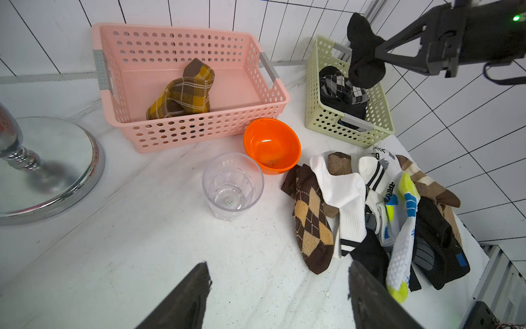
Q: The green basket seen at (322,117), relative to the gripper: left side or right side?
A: For the green basket seen at (322,117), it's right.
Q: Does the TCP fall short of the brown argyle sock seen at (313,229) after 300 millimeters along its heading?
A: nope
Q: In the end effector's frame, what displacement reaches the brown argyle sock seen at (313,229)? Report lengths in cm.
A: The TCP reaches the brown argyle sock seen at (313,229) after a tool-frame translation of 7.5 centimeters right, 15.8 centimeters down and 18.5 centimeters forward.
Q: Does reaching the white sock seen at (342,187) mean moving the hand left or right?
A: It's right for the white sock seen at (342,187).
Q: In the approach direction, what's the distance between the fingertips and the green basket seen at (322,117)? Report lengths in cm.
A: Approximately 36.5 centimeters.
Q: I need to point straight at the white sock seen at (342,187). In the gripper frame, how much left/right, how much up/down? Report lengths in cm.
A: In the tool frame, pointing the fingers straight at the white sock seen at (342,187) calls for a shift of 13.6 centimeters right and 10.9 centimeters down.
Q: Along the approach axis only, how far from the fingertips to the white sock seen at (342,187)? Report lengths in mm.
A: Approximately 235 millimeters.
